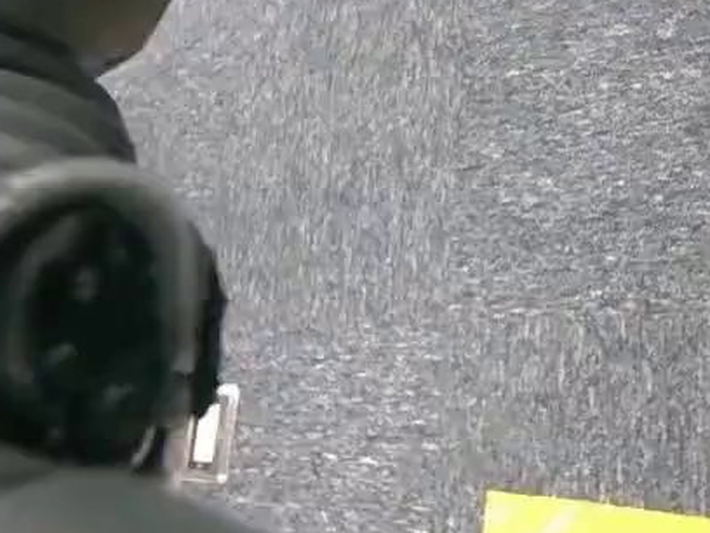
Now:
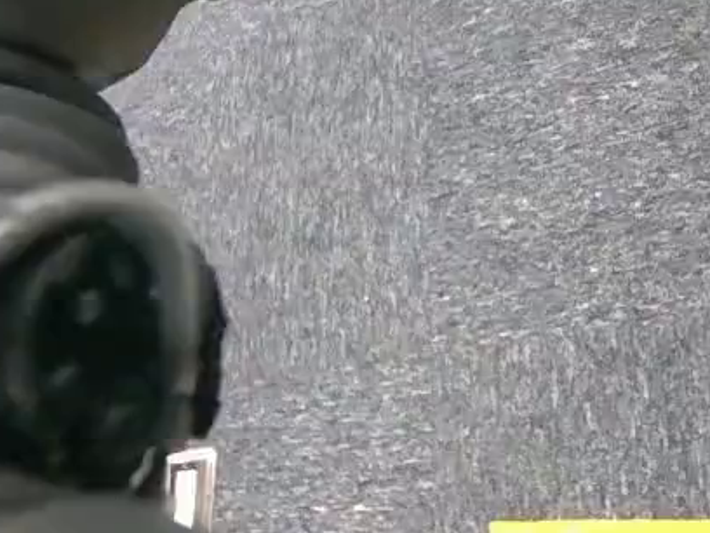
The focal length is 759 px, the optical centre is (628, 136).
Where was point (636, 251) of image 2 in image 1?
[652, 244]
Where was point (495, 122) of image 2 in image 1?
[526, 100]
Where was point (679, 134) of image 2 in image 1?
[707, 132]
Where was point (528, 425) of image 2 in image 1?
[532, 402]
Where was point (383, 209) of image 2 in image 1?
[412, 174]
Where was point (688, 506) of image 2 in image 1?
[680, 501]
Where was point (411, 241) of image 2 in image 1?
[436, 208]
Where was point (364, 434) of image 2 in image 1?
[377, 391]
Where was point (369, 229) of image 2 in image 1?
[397, 192]
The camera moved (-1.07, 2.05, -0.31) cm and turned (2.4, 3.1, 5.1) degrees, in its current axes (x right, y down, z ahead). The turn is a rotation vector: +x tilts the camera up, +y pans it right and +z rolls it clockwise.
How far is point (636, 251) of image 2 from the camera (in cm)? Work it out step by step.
Match in image 1: (652, 244)
Lens distortion: small
Without the rotation = (652, 244) rotated by (-2.4, -3.1, -5.1) degrees = (622, 276)
Shift in y = 276 − 251 = 25 px
Pixels from centre = 276 − 136 = 140 px
Depth = (focal length × move down − pixels from centre × move ahead) ÷ shift = (759 × 2.05 − 140 × (-0.31)) ÷ 25 = (1555.95 − (-43.4)) ÷ 25 = 1599.35 ÷ 25 = 64.0 cm
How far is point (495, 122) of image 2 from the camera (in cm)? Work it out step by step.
Match in image 1: (526, 100)
Lens distortion: small
Without the rotation = (526, 100) rotated by (-2.4, -3.1, -5.1) degrees = (483, 143)
Shift in y = 143 − 122 = 21 px
Pixels from centre = 143 − 136 = 7 px
Depth = (focal length × move down − pixels from centre × move ahead) ÷ shift = (759 × 2.05 − 7 × (-0.31)) ÷ 21 = (1555.95 − (-2.17)) ÷ 21 = 1558.12 ÷ 21 = 74.2 cm
